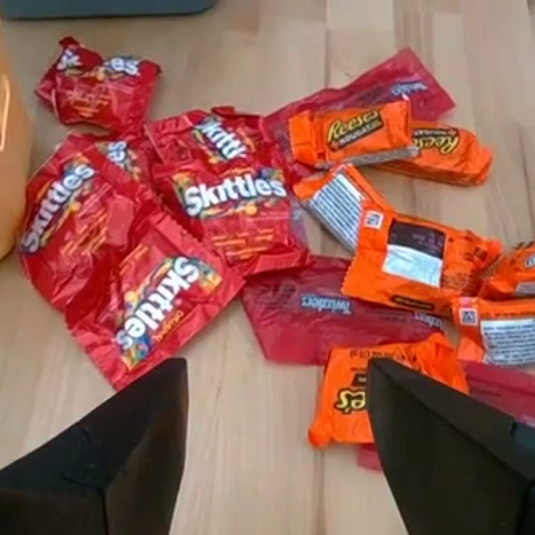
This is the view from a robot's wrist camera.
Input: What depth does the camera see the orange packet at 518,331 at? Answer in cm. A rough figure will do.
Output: 25 centimetres
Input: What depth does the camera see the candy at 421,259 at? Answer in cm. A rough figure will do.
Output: 25 centimetres
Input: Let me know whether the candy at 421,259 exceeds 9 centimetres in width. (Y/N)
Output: N
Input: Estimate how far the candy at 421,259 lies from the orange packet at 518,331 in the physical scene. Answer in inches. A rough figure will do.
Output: 2 inches
